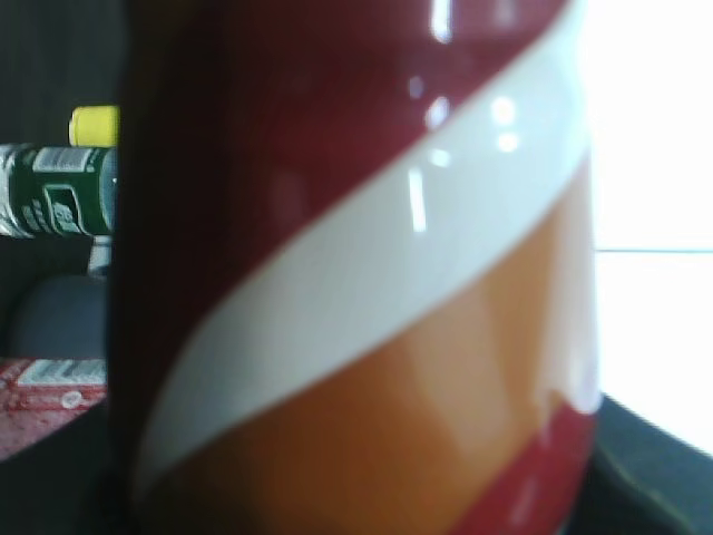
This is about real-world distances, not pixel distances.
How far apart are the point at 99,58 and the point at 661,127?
0.56 meters

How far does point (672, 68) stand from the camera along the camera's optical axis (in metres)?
0.60

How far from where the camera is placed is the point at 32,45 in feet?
1.11

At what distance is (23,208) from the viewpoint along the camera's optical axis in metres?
0.28

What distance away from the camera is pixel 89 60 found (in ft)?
1.32

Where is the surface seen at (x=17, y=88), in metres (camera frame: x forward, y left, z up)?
(0.321, 0.199, 0.092)

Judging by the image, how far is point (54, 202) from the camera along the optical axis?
27.7cm

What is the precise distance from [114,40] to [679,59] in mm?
565

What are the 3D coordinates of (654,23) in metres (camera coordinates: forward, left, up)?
(0.595, -0.319, 0.241)

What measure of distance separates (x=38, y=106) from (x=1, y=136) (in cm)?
4.3

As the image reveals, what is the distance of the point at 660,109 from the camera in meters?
0.60

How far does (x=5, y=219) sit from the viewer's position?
284 millimetres

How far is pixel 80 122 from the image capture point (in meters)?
0.38

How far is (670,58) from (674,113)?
59 mm

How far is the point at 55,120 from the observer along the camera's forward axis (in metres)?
0.36

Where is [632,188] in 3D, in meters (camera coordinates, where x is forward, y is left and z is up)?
(0.603, -0.299, 0.064)
